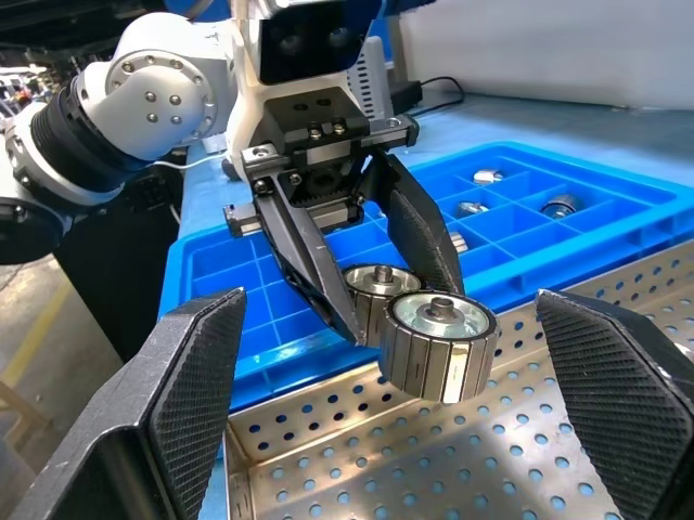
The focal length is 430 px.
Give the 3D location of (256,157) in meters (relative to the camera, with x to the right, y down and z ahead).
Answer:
(-0.033, -0.041, 0.163)

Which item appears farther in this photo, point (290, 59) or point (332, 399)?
point (332, 399)

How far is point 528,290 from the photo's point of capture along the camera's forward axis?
0.250 meters

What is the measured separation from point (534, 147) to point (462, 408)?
0.308m

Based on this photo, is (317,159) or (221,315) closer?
(221,315)

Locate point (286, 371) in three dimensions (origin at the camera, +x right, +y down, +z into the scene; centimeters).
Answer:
(-2.9, 5.6, 22.2)

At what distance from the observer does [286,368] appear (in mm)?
221

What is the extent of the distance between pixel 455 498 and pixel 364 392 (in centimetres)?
6.8

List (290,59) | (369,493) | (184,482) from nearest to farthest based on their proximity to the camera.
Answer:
1. (184,482)
2. (290,59)
3. (369,493)

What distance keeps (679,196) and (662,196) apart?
0.014 metres

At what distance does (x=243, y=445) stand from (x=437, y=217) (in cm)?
15.4

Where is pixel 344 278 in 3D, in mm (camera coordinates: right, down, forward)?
(0, 5, 140)

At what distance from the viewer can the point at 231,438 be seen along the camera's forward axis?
0.696ft

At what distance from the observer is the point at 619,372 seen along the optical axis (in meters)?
0.074

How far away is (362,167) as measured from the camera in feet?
0.617

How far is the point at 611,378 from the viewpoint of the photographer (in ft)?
0.250

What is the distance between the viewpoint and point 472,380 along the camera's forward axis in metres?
0.120

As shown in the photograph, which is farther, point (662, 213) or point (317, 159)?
point (662, 213)

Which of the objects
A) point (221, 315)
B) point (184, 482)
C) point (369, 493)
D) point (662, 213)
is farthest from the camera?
point (662, 213)

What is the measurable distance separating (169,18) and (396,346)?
204mm

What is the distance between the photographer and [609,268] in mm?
264

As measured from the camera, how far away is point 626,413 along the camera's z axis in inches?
2.83

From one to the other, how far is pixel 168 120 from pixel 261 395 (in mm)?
154
